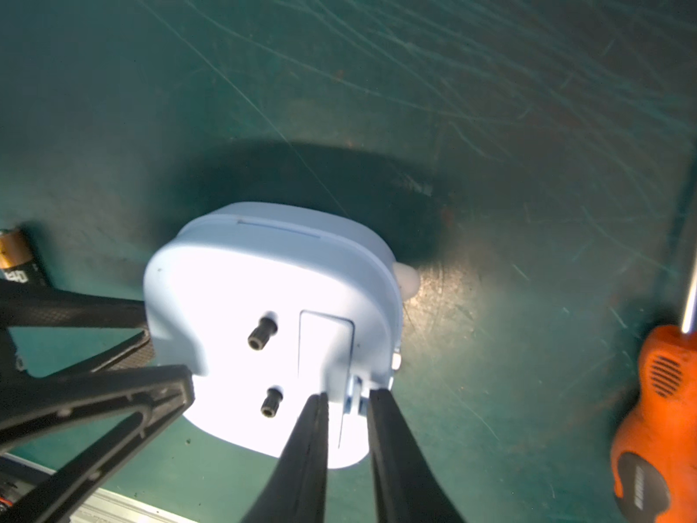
**Question:** What vertical jog, in the gripper's frame, puts the fingertips in line with the battery?
**Answer:** up 1.5 centimeters

**Question:** How much should the claw move across and up or down to aim at the alarm?
**Answer:** left 2.8 centimeters and up 3.6 centimeters

**Question:** How far ahead along the tool axis is the alarm from the TCP?
**Answer:** ~1.3 centimeters

**Question:** How far is the battery beyond where the jaws currently end, along the gripper axis?
**Answer:** ~7.0 centimeters

